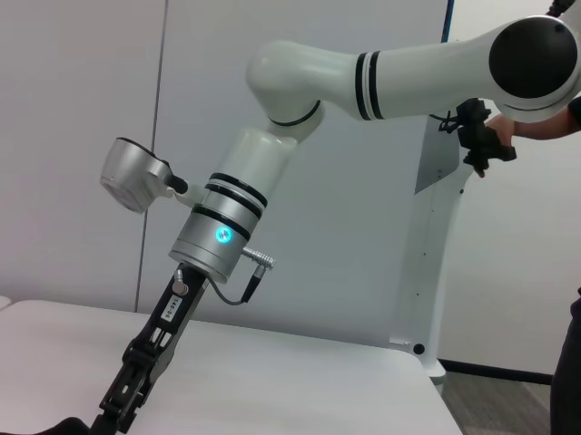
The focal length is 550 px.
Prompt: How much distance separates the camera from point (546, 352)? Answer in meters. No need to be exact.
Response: Approximately 2.71 m.

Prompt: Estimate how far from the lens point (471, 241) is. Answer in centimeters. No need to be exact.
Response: Approximately 259 cm.

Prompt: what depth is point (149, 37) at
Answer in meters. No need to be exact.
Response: Approximately 0.78 m.

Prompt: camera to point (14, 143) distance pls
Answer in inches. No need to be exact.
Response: Approximately 32 in.

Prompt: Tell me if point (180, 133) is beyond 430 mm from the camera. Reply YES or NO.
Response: YES.

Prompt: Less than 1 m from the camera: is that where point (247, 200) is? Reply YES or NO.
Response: YES.

